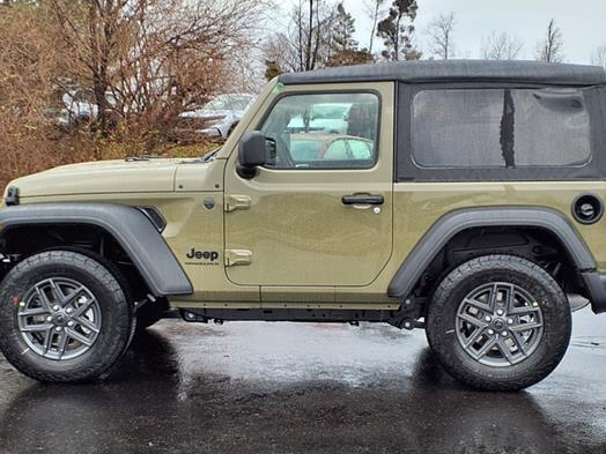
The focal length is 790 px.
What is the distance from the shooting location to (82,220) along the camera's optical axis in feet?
15.7

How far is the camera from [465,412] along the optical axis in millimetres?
4501

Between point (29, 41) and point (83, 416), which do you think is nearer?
point (83, 416)

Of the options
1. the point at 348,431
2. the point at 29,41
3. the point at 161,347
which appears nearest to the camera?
the point at 348,431

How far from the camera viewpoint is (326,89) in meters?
4.85

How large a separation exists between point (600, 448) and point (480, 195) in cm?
157

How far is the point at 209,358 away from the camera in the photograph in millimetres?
5542

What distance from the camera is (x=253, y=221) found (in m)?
4.83

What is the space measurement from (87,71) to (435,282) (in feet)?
37.8

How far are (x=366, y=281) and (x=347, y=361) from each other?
915 mm

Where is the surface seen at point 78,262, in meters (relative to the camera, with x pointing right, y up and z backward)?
(-1.40, -0.22, -4.90)

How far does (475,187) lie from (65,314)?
2.65 metres

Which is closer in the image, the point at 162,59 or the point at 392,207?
the point at 392,207

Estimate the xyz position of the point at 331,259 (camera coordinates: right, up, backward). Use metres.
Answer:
(0.17, -0.20, -4.81)

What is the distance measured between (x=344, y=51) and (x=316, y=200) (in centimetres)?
3097

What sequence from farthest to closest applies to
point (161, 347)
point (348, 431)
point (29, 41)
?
point (29, 41) > point (161, 347) > point (348, 431)

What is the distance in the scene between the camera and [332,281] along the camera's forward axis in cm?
483

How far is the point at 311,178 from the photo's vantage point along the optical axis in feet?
15.8

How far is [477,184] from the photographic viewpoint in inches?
187

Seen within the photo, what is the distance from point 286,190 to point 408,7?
46555 millimetres

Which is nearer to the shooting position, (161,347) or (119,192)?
(119,192)

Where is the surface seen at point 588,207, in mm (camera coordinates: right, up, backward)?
(1703, 117, -4711)

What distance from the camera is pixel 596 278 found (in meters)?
4.74
